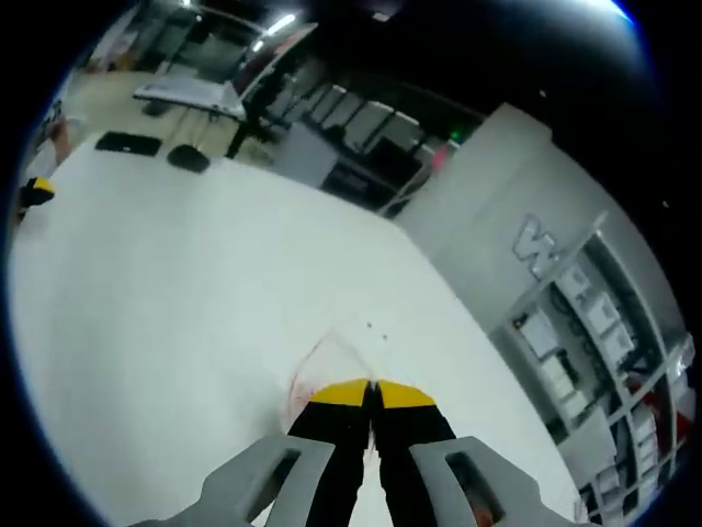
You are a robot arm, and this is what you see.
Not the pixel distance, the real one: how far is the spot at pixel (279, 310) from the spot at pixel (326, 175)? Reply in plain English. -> A straight line from the spot at pixel (279, 310) to the spot at pixel (326, 175) would be 1.95 m long.
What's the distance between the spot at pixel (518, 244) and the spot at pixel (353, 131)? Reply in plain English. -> Measured point to point, the spot at pixel (518, 244) and the spot at pixel (353, 131) are 3.43 m apart.
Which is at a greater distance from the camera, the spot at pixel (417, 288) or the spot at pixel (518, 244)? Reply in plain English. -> Of the spot at pixel (417, 288) and the spot at pixel (518, 244), the one sitting further away is the spot at pixel (518, 244).
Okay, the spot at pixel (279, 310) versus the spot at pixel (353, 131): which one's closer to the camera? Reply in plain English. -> Checking the spot at pixel (279, 310) against the spot at pixel (353, 131), the one with less depth is the spot at pixel (279, 310).
